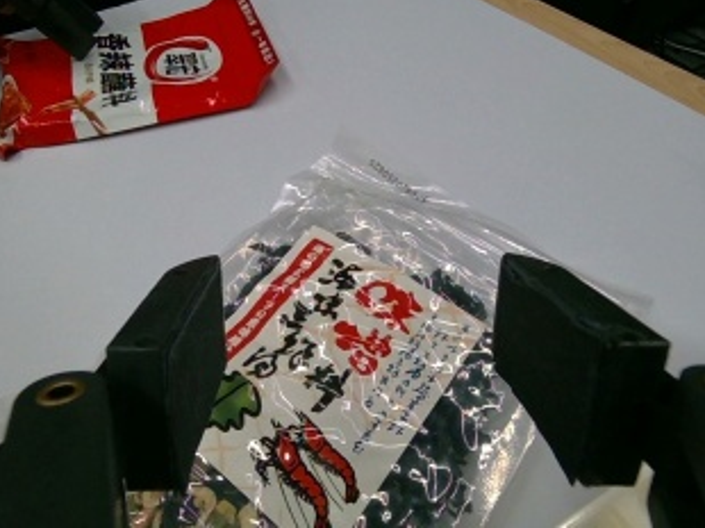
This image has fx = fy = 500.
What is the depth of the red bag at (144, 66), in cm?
37.4
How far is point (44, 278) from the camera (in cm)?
27.8
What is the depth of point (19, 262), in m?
0.286
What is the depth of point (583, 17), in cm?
145.8
